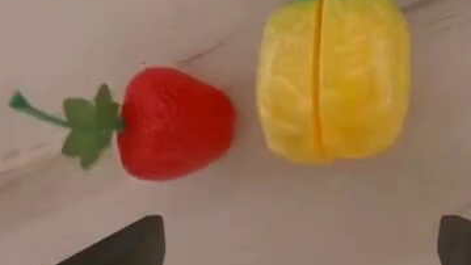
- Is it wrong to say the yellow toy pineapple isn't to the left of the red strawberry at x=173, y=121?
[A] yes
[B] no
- B
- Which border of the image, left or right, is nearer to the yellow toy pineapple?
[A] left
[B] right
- B
